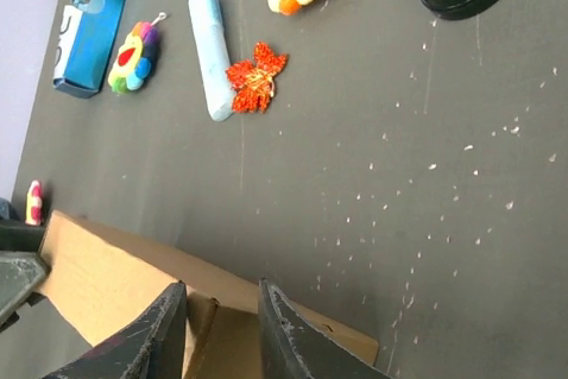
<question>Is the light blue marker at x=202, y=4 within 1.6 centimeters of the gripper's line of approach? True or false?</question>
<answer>False.</answer>
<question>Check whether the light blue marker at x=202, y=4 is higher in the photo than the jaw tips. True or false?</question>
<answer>True.</answer>
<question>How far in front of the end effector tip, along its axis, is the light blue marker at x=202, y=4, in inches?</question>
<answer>About 10.6 inches.</answer>
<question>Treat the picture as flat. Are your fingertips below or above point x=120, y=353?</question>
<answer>Above.</answer>
